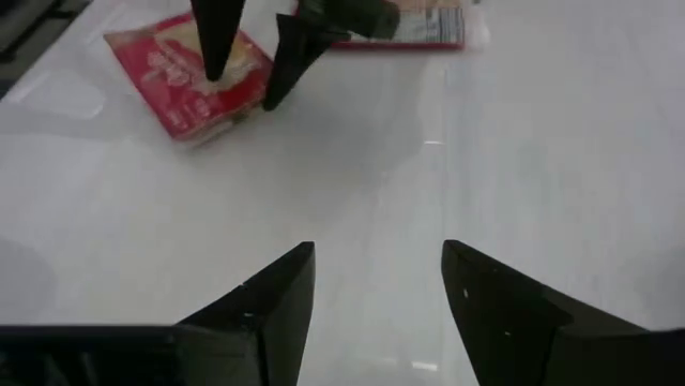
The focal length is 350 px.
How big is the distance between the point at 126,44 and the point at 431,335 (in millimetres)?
335

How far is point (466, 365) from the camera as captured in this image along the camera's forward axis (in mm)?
174

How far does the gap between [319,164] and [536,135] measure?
15.4 centimetres

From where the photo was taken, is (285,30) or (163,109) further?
(163,109)

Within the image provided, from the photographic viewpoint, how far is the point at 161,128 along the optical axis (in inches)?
10.62

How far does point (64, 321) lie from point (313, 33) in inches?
8.90

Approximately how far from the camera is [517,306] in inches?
2.63

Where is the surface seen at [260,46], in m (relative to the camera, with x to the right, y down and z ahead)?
(-0.075, -0.133, 0.312)

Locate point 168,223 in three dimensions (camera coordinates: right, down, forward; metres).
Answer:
(-0.115, 0.019, 0.227)

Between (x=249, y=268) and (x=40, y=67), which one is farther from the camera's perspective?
(x=40, y=67)

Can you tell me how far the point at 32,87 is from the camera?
12.04 inches

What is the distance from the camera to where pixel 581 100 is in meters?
0.256

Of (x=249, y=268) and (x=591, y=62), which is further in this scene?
(x=591, y=62)

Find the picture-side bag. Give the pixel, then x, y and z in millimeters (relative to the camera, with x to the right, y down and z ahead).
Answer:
(194, 69), at (-122, -102, 282)

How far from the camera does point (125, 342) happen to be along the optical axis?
0.115 ft

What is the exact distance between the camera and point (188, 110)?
255 mm

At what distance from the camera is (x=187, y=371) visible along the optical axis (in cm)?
3.7

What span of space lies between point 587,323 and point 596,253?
6.91 inches
